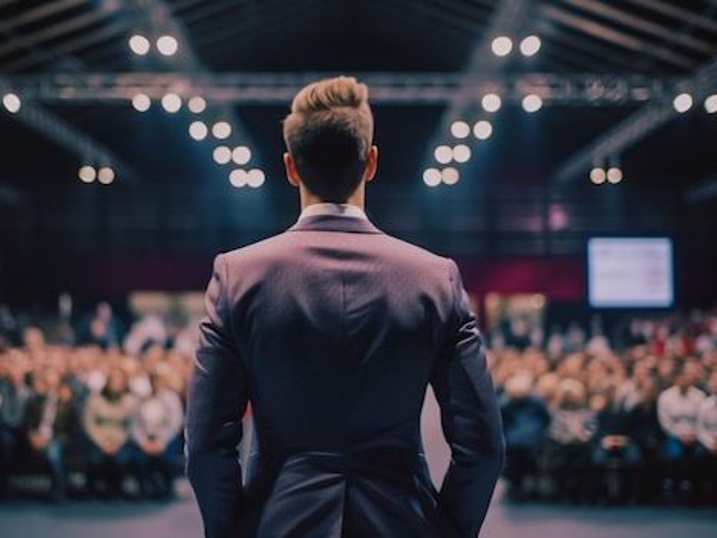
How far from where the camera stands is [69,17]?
11442 millimetres

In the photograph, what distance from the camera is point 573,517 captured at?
6883 millimetres

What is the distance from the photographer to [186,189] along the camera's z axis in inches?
715

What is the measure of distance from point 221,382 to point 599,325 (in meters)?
15.7

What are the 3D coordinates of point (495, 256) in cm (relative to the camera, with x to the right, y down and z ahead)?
(284, -25, 1739)

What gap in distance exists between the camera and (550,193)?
1826 cm

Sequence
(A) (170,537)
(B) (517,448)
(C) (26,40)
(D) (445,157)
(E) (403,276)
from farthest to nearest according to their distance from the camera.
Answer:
(D) (445,157), (C) (26,40), (B) (517,448), (A) (170,537), (E) (403,276)

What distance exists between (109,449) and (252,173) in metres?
8.85

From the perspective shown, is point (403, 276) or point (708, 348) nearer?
point (403, 276)

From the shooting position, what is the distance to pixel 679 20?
11.0m

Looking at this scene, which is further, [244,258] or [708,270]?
[708,270]

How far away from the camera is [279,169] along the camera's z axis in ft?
59.8

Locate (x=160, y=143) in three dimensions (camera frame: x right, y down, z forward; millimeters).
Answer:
(-4314, -2731, 18021)

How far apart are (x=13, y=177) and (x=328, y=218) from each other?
1790 cm

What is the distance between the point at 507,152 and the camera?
60.0 feet

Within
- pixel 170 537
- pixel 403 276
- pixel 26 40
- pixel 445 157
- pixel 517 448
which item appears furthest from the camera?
pixel 445 157

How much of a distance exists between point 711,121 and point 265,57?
8.54 metres

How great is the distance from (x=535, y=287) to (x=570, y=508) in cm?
1035

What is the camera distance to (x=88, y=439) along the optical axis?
7.46 metres

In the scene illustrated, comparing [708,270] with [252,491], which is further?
[708,270]

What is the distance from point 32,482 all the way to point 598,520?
206 inches

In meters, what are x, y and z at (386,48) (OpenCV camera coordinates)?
(0.59, -4.61, 17.45)

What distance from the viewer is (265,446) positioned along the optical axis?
133cm
